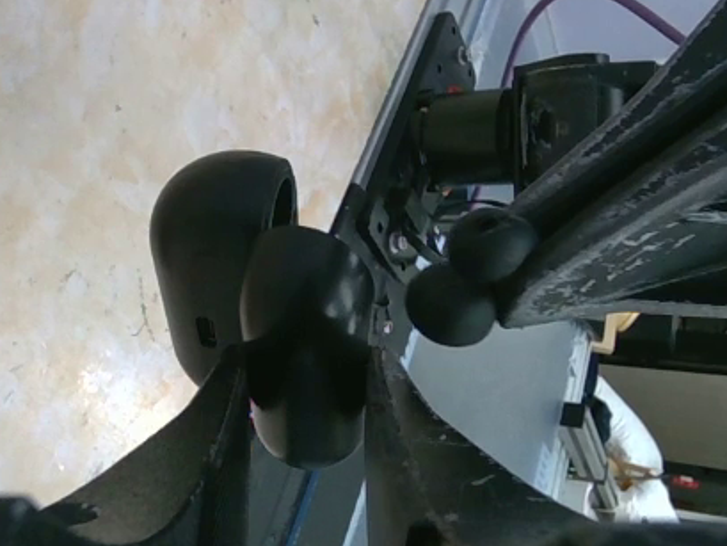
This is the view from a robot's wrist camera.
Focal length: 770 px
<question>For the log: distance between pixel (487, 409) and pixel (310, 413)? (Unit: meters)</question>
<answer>They're about 0.563 m apart.</answer>
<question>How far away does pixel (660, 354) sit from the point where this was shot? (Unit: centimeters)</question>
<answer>Maybe 416.1 cm.</answer>
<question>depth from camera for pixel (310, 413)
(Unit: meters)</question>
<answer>That's 0.133 m.</answer>
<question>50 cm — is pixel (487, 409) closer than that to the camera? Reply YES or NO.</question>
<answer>NO.</answer>
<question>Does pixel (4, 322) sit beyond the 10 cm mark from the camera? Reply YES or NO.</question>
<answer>YES.</answer>
